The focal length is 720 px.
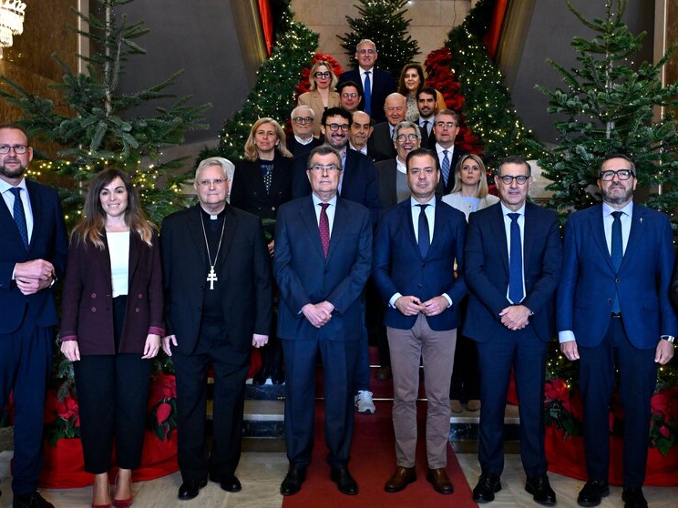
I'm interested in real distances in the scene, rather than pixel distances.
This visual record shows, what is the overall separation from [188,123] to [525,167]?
2.02m

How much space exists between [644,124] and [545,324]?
4.56 feet

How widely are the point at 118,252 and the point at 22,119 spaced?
107 cm

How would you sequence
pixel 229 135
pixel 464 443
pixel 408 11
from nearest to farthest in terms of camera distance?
pixel 464 443, pixel 229 135, pixel 408 11

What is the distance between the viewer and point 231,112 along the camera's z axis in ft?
31.5

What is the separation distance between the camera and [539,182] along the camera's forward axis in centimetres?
770

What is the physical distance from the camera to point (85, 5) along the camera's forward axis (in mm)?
6650

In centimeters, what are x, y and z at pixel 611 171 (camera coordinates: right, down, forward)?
(142, -43, 364)

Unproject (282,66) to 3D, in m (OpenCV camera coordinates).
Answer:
(-0.74, -2.44, 9.39)

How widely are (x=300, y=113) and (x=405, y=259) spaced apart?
1971 millimetres

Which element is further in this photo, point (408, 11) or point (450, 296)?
point (408, 11)

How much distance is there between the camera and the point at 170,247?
3863 millimetres

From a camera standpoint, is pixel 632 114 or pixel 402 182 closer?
pixel 632 114

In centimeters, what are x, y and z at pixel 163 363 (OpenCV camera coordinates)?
(-108, 68, 451)

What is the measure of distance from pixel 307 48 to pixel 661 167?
22.5 ft

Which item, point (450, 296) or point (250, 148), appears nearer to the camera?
point (450, 296)

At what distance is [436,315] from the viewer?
379 centimetres

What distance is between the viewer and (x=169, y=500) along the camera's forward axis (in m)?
3.94

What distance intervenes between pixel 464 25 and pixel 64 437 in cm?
887

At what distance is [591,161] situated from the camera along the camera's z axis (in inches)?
162

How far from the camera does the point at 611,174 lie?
3.65 meters

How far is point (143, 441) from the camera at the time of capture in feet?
13.3

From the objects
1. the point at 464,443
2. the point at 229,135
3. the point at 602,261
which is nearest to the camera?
the point at 602,261
